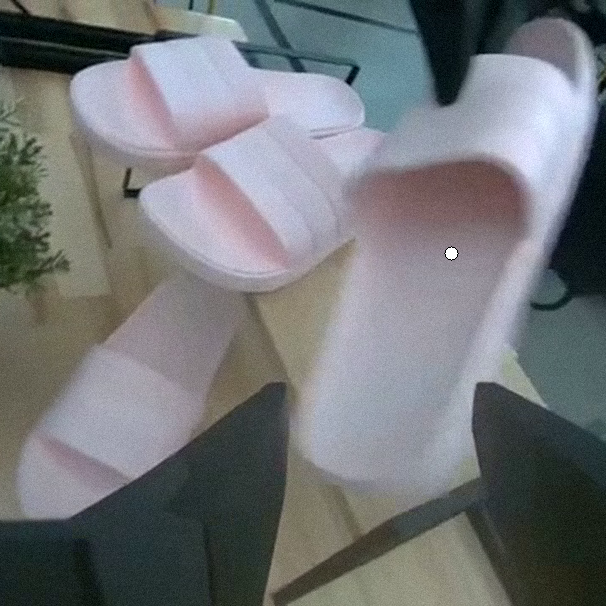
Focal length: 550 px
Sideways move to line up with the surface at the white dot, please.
Approximately 1.6 inches right.
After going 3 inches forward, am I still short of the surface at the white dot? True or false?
true
